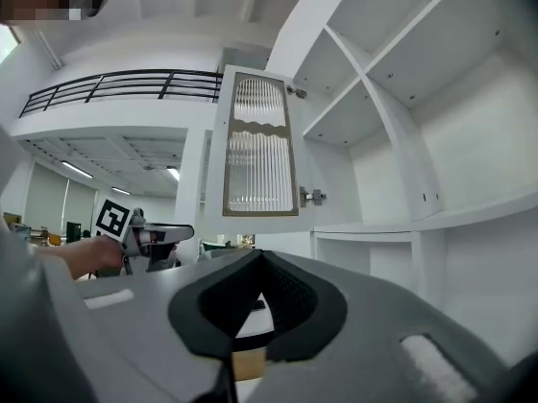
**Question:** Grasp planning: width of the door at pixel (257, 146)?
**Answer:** Best guess: 29.7 centimeters.

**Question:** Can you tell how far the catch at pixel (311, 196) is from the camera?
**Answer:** 42.5 centimeters or so.

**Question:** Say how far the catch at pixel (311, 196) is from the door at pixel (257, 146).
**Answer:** It's about 22.2 centimeters.

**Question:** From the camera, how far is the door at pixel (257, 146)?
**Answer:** About 43.1 centimeters from the camera.

